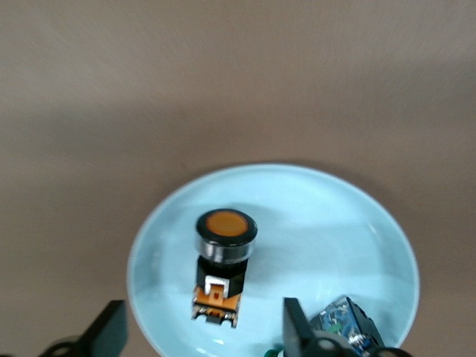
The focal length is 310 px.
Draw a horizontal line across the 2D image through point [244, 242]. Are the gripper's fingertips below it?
Yes.
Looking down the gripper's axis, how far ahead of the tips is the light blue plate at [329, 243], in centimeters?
It's 3.8 centimeters.
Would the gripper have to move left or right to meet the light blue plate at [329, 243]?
right
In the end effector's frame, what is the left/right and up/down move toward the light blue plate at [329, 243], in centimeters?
You'd move 7.8 centimeters right and 2.6 centimeters up.
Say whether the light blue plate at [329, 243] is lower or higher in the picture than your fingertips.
The light blue plate at [329, 243] is higher in the picture.
